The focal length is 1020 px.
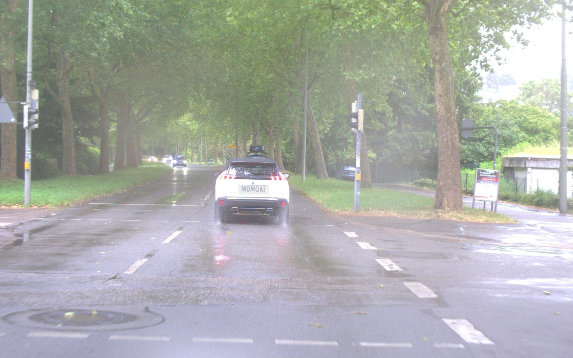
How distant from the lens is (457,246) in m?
19.7

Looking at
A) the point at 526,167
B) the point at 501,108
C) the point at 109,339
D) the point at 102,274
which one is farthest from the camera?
the point at 501,108

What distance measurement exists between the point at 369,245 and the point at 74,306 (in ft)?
30.1

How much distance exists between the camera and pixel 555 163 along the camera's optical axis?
58.1 meters

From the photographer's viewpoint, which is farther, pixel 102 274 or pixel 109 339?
pixel 102 274

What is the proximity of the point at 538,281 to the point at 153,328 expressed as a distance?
6.68 metres

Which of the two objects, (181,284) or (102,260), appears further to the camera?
(102,260)

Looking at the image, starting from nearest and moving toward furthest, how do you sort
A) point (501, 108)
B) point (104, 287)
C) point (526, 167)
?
1. point (104, 287)
2. point (526, 167)
3. point (501, 108)

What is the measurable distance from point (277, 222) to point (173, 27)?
27.7 m

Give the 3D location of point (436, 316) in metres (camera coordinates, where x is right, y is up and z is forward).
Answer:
(1.56, -1.44, 10.47)

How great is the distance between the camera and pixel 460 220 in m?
26.5

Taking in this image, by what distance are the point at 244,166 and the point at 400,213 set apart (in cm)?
641

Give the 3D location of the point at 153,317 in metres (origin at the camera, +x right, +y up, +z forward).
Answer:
(-1.25, -1.34, 9.72)

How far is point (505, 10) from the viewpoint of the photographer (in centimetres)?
3459

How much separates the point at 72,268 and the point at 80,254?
2.12m

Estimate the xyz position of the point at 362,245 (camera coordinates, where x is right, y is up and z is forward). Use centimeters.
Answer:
(143, -128, 1883)

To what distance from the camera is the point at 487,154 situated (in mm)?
72629

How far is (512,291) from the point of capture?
12812 millimetres

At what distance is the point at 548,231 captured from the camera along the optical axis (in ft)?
81.8

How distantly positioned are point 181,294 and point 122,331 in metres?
2.43

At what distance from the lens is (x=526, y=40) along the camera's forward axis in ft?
108

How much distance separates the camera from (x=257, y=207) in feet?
76.0

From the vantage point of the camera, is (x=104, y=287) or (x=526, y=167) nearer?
(x=104, y=287)
